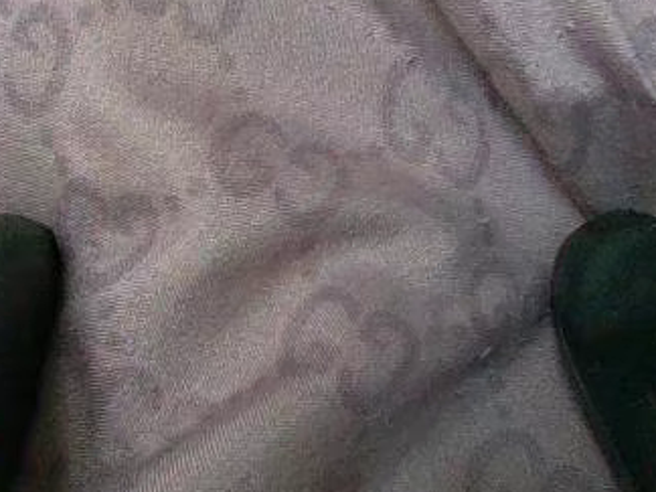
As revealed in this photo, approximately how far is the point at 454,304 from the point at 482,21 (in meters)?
0.032

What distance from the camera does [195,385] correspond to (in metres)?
0.087

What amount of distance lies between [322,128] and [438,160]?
1.4 centimetres

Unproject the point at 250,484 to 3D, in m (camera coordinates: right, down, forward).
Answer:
(-0.008, 0.023, 0.081)

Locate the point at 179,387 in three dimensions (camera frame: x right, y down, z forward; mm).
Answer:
(-16, 15, 88)

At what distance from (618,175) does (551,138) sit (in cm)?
1.0

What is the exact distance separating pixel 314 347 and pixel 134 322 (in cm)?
2.0

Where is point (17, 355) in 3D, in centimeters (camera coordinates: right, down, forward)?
(-3.2, 1.1, 8.3)

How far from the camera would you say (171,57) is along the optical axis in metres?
0.091

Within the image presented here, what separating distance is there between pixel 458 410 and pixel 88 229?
47 millimetres

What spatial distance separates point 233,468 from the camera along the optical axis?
8.2 centimetres

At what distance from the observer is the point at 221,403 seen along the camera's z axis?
8.6cm

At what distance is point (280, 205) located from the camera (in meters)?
0.091

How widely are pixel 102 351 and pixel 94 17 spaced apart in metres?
0.038

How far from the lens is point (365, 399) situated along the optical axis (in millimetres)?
88

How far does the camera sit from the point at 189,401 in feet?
0.286

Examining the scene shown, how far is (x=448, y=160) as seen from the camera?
97 mm

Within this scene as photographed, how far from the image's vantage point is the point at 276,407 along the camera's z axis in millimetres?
84
